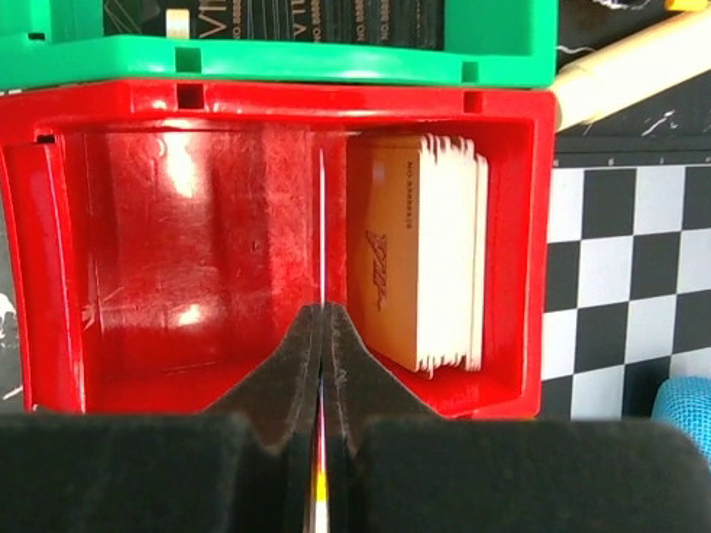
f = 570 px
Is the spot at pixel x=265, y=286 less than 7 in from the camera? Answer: No.
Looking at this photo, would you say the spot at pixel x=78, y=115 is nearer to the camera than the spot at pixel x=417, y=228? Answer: Yes.
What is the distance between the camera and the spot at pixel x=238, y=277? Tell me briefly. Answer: It's 9.4 in away.
